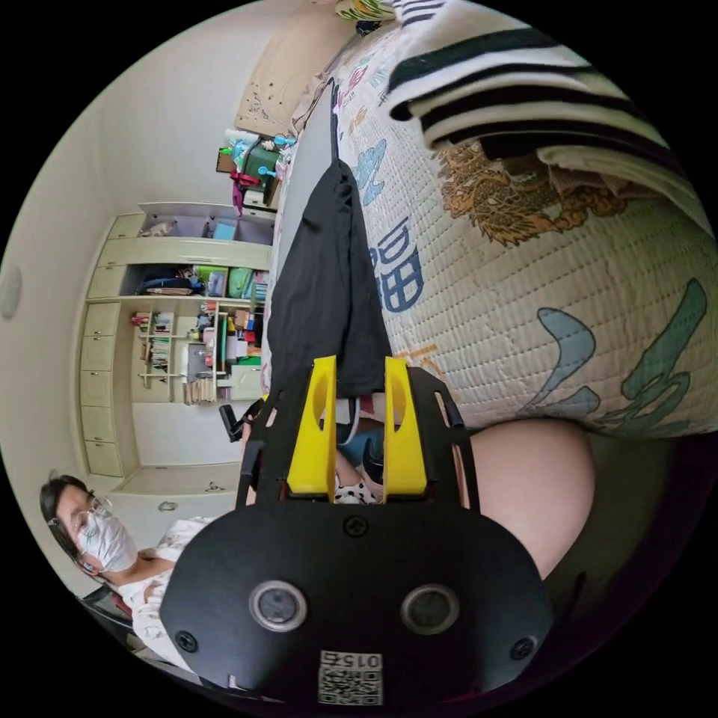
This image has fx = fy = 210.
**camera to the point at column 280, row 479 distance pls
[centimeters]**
That's 6.1 cm.

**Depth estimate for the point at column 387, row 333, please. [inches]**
9.2 in.

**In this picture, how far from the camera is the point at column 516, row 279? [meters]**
Roughly 0.111 m from the viewpoint.

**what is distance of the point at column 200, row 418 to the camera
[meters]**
Approximately 2.485 m.

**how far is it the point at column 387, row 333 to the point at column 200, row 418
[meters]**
I'd say 3.330 m.

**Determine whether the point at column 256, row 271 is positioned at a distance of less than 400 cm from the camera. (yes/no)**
Yes.

